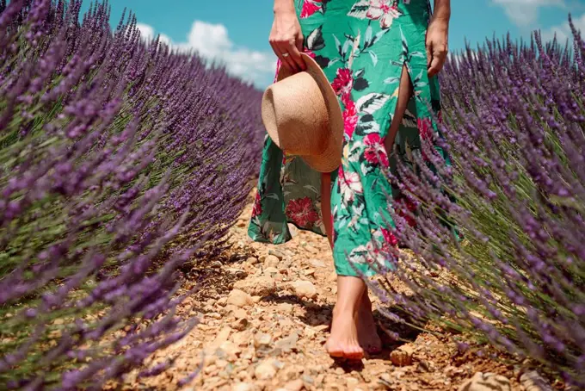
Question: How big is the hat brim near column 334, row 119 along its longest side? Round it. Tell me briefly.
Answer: 0.3 m.

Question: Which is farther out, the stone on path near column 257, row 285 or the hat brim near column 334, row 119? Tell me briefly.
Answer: The stone on path, I'd say.

